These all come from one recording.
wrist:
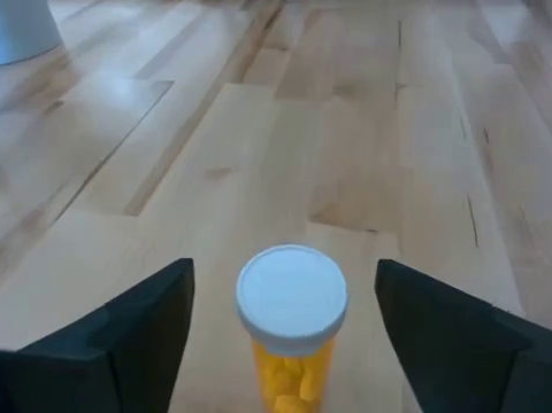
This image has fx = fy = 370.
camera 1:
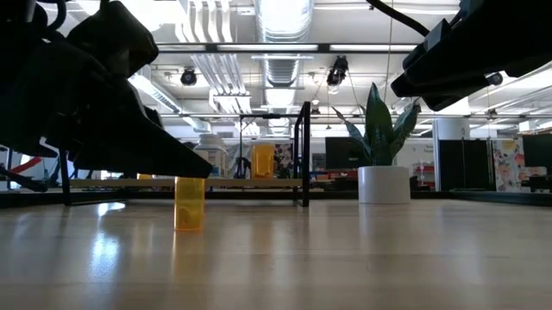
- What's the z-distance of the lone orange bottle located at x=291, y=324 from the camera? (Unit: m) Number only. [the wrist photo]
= 0.080
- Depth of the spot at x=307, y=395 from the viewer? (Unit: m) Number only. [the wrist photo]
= 0.107
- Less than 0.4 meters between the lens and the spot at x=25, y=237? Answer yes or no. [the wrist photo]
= yes
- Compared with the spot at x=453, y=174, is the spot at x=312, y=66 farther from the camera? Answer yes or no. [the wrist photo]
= yes
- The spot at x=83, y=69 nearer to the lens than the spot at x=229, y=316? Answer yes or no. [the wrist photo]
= no
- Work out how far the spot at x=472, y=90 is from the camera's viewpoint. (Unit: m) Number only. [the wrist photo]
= 0.279
